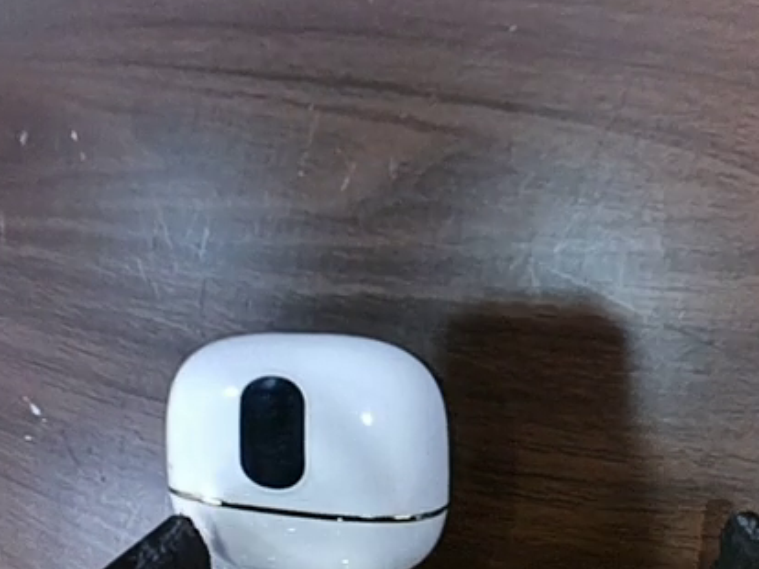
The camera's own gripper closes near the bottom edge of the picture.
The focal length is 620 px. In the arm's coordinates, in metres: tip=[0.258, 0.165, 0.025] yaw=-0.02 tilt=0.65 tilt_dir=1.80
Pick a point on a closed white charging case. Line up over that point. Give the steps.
Closed white charging case: at (307, 456)
Spot straight below the gripper: (479, 536)
Offset right in the picture: about -0.024 m
Offset up in the picture: about 0.019 m
Picture right, in the arm's axes = (cos(yaw), sin(yaw)) = (cos(-0.02), sin(-0.02)) = (1.000, -0.020)
Picture up, in the arm's axes = (-sin(yaw), cos(yaw)) = (0.020, 1.000)
Move = offset right * picture right + offset up * picture up = -0.024 * (1.000, -0.020) + 0.019 * (0.020, 1.000) = (-0.024, 0.019) m
New position = tip + move = (0.258, 0.165) + (-0.024, 0.019) = (0.234, 0.184) m
Length of the move = sqrt((-0.024)^2 + 0.019^2) = 0.031 m
Lined up already (within 0.02 m)? 0.031 >= 0.02, so no
